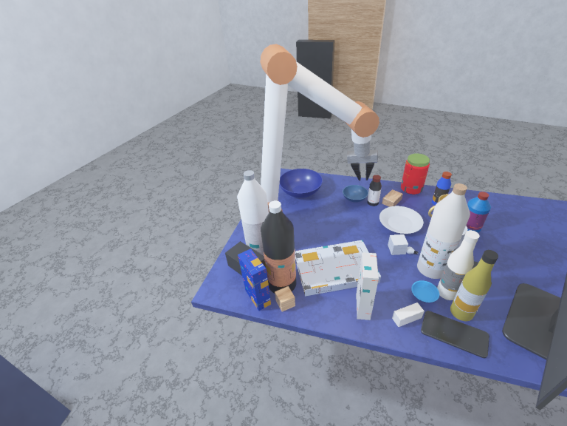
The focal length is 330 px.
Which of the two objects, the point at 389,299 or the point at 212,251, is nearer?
the point at 389,299

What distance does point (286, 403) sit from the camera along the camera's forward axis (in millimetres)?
1420

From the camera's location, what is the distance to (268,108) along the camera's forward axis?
0.903 metres

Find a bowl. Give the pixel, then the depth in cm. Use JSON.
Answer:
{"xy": [425, 291], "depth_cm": 95.0}

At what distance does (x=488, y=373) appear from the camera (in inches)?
30.49

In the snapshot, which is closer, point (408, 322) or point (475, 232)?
point (475, 232)

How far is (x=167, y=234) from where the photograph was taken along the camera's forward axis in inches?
91.10

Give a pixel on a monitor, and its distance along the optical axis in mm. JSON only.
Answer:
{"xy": [538, 325], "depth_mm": 842}

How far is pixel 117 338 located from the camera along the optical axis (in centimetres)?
171.3

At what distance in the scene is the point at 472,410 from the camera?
1.353m

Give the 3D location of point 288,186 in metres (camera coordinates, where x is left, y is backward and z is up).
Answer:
(-0.021, -1.388, 0.112)

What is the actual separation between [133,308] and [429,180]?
2325 millimetres

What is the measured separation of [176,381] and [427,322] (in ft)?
3.961

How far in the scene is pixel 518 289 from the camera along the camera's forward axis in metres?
0.930

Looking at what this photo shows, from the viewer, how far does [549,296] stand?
35.71 inches

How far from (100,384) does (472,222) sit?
5.734 ft

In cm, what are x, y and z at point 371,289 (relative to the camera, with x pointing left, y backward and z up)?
(-22.1, -80.9, -19.1)

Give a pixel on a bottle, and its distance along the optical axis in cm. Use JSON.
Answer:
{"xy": [478, 211], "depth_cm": 107.2}

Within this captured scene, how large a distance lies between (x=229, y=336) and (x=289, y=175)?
89.6cm

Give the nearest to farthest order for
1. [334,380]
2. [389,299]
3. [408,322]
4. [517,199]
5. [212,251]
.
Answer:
[408,322], [389,299], [517,199], [334,380], [212,251]
